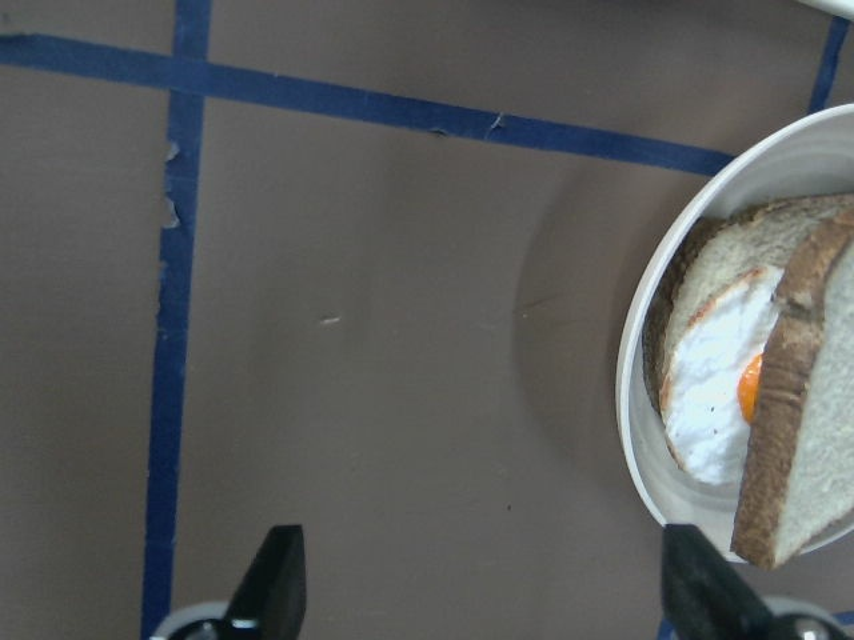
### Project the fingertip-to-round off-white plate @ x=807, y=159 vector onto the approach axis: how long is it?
0.093 m

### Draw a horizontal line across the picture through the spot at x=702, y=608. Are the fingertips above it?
Yes

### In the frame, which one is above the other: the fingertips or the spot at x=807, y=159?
The spot at x=807, y=159

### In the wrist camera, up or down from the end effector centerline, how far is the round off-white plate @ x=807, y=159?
Up 0.111 m

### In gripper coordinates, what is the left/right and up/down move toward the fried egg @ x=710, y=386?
Right 0.098 m, then up 0.022 m

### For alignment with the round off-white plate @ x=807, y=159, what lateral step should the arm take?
Right 0.133 m

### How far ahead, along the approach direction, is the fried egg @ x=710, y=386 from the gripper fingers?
0.090 m

